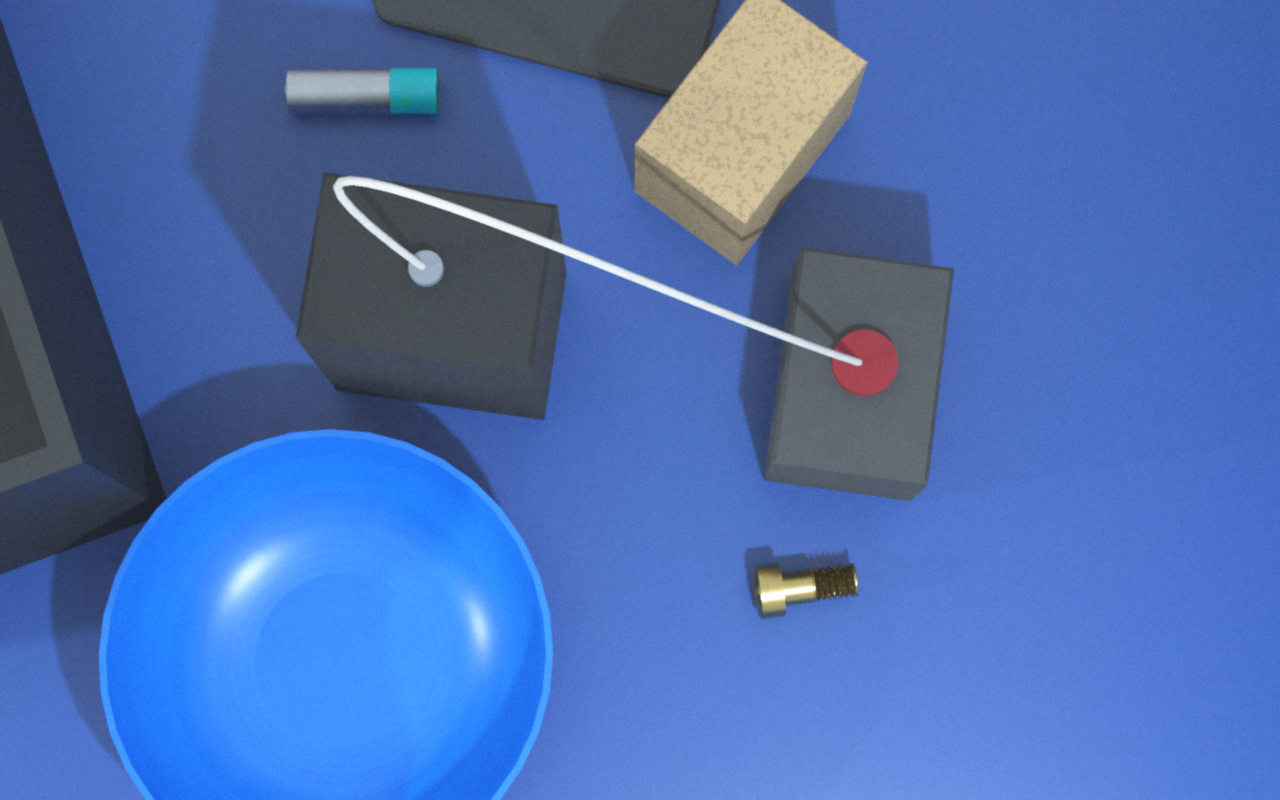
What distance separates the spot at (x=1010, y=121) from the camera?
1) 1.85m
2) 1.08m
2
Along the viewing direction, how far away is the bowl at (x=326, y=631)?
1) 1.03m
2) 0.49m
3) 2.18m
1
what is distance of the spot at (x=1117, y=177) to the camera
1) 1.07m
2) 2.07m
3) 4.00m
1
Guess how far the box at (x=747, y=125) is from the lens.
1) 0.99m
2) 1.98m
1
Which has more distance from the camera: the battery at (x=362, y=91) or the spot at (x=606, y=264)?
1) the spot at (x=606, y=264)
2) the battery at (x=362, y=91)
2
